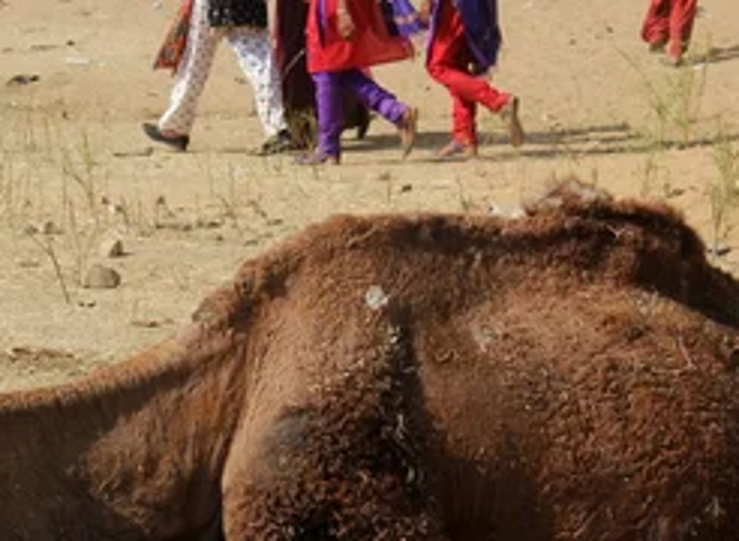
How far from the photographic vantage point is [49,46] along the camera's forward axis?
19576 mm

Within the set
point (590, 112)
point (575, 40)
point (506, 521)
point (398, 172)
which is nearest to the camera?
point (506, 521)

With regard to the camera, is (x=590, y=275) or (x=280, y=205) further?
(x=280, y=205)

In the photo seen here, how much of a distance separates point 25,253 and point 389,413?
5.96m

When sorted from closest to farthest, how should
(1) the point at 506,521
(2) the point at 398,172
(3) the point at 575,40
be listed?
1. (1) the point at 506,521
2. (2) the point at 398,172
3. (3) the point at 575,40

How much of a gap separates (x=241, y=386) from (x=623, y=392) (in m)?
0.81

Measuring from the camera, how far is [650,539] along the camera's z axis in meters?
5.77

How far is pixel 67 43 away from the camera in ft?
64.5

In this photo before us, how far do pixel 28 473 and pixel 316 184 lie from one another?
7.74 metres

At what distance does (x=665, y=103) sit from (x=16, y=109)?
14.2ft

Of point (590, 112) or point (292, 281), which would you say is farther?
point (590, 112)

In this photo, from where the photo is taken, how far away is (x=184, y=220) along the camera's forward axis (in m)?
12.1

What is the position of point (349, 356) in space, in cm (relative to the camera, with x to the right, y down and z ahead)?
(-4, 18, 563)

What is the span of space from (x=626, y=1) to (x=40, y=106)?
5.53m

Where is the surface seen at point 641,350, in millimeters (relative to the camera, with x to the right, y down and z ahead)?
(584, 171, 5835)

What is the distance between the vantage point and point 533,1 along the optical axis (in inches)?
829

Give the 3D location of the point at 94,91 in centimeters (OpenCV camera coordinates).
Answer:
(-180, -117, 1768)

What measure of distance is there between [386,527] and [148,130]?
932cm

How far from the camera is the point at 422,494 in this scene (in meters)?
5.60

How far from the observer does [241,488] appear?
5.56 m

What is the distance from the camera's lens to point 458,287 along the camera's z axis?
19.2 feet

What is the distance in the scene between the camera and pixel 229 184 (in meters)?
13.2

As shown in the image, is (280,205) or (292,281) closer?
(292,281)
